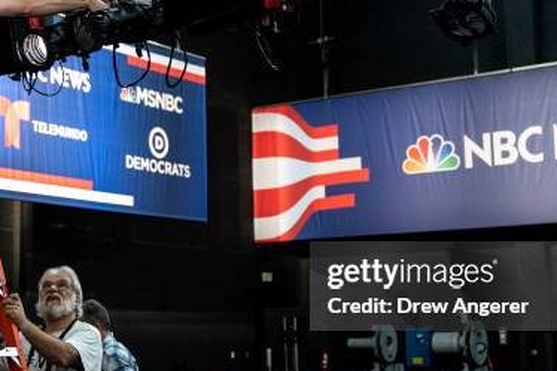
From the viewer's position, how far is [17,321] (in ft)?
9.37

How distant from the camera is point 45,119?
455 inches

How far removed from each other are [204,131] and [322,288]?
3.49 m

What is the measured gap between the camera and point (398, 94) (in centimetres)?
1436

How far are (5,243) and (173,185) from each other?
2263 mm

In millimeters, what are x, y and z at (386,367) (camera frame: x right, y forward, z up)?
(1717, 16668, -2894)

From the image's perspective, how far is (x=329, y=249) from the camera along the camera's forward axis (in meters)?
15.8

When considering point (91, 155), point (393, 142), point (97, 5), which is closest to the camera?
point (97, 5)

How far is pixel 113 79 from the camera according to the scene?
494 inches

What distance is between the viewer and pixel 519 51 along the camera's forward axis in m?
15.4

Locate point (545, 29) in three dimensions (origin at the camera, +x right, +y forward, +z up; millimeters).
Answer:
(3926, 15497, 2300)

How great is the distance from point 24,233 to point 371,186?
480cm

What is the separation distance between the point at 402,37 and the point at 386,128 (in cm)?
305

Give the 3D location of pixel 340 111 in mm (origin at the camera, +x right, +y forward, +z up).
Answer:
(877, 14841, 1059)

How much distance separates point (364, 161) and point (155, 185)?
3.15 meters

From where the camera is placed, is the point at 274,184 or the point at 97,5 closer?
the point at 97,5

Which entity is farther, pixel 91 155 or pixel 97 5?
pixel 91 155

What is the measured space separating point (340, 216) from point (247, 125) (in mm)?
2836

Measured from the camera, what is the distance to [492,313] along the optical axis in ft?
46.1

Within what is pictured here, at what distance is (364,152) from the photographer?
14.6m

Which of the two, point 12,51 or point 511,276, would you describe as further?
point 511,276

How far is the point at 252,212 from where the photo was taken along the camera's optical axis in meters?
16.7

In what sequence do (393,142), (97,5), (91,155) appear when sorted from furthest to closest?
(393,142) > (91,155) > (97,5)
